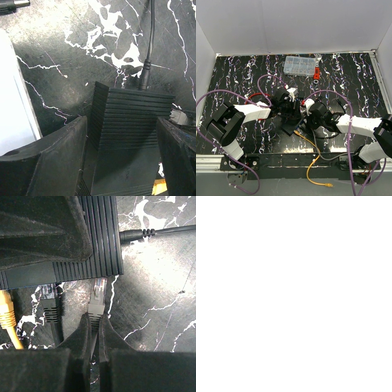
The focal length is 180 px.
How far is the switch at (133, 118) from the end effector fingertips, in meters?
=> approximately 0.013 m
